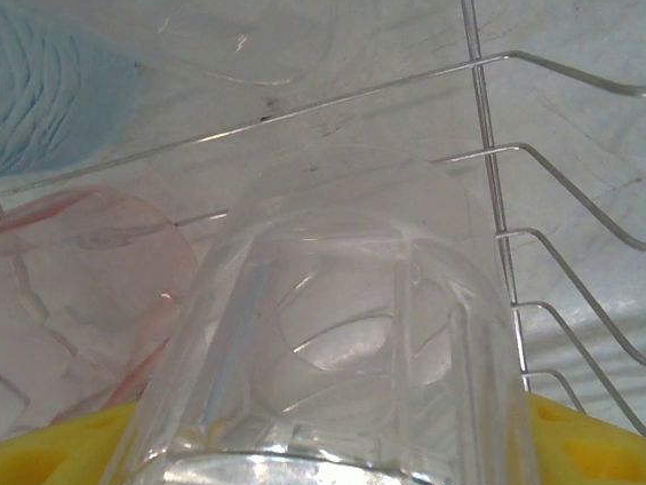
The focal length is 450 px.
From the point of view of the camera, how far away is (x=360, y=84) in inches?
7.07

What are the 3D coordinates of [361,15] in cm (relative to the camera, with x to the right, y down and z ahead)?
(1.5, -8.6, 17.3)

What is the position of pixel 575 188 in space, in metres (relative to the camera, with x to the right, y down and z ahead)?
(0.103, -0.022, 0.186)

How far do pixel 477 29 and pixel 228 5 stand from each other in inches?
3.77

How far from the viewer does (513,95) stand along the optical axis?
17.7 centimetres

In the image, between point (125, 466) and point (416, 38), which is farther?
point (416, 38)

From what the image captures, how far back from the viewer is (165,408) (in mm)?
66

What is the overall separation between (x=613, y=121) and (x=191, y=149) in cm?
17.0

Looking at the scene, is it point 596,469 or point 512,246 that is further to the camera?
point 512,246

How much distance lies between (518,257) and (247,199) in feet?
0.39

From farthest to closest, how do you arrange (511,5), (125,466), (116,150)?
(116,150)
(511,5)
(125,466)

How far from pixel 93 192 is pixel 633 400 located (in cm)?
26.7

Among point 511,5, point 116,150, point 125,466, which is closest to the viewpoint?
point 125,466

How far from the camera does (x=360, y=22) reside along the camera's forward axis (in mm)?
173

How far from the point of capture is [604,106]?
0.580 ft

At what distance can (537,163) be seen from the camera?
18.4 cm

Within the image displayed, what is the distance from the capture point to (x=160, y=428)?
6.4 cm

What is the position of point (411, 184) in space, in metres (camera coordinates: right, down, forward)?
(0.035, -0.023, 0.182)

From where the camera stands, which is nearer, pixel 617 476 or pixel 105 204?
pixel 617 476

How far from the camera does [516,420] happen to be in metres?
0.07

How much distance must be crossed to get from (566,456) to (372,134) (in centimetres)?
14.2

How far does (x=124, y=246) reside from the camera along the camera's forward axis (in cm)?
19.8

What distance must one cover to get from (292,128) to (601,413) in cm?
19.6
